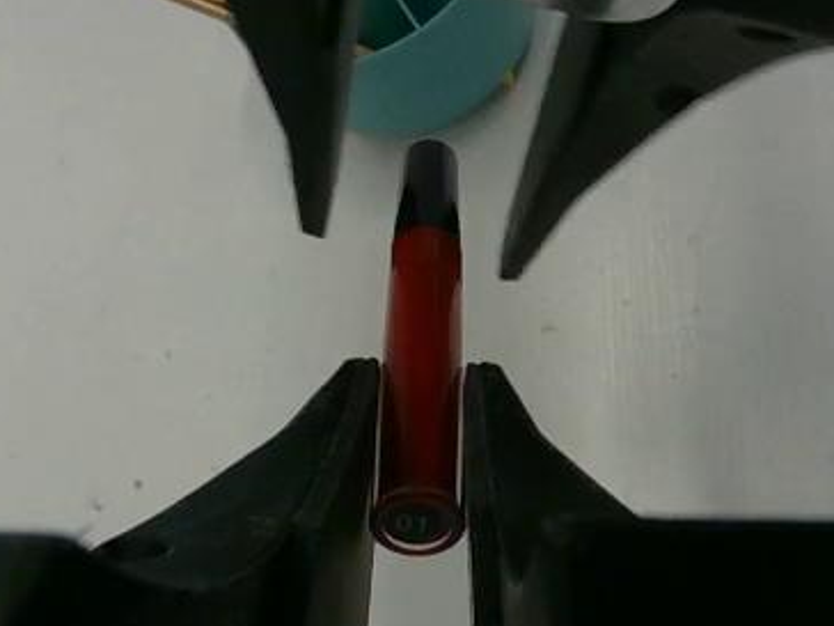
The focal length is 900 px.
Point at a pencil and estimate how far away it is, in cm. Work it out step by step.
Location: (422, 299)
Edges: (386, 347), (461, 347)
Apparent size = 461 − 386 = 75 px
Actual size ≈ 1.2 cm
Distance = focal length × actual size ÷ apparent size = 900 × 1.2 ÷ 75 = 14.4 cm
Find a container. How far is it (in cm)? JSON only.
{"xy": [427, 69], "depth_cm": 41.1}
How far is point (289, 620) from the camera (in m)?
0.066
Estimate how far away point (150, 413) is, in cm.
48.0
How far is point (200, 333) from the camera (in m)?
0.487
